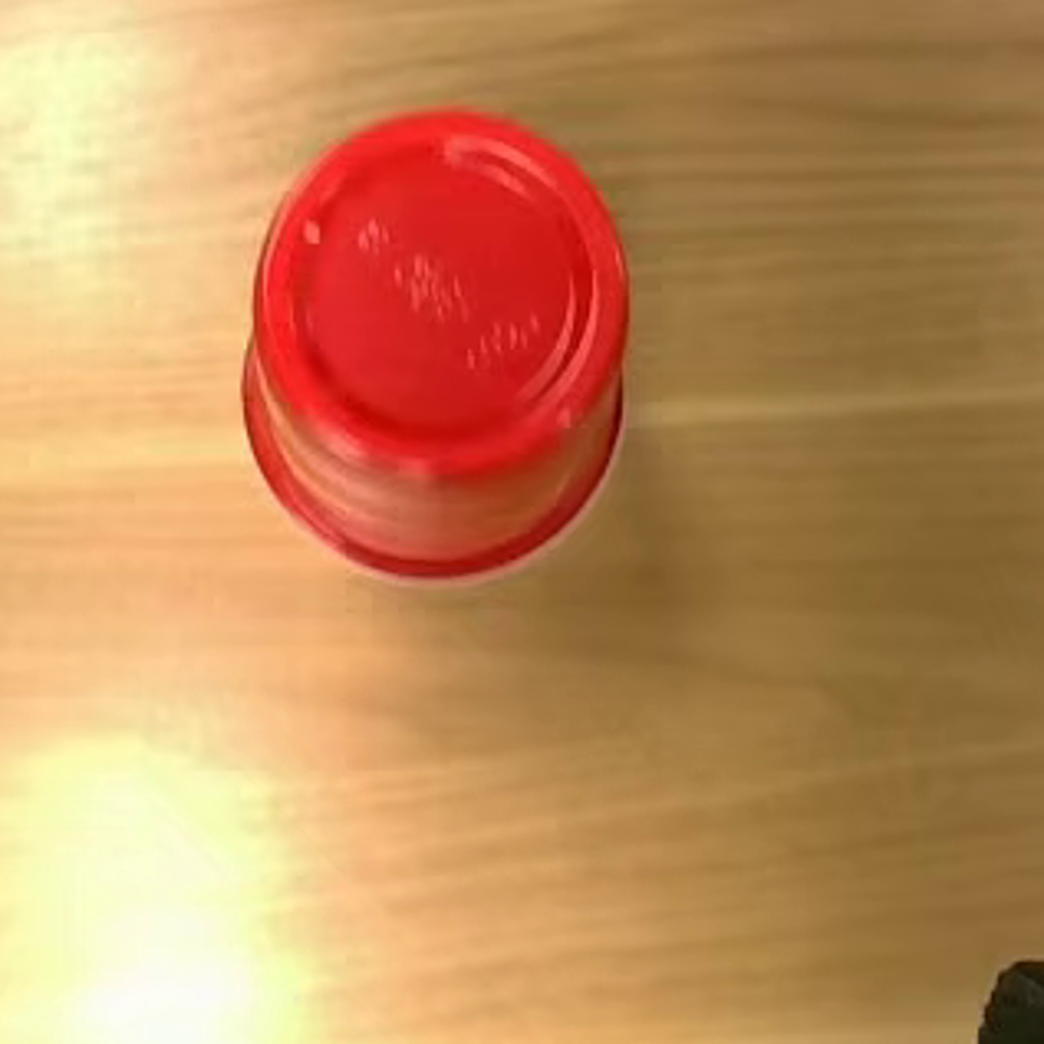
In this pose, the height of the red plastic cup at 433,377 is 112 mm.
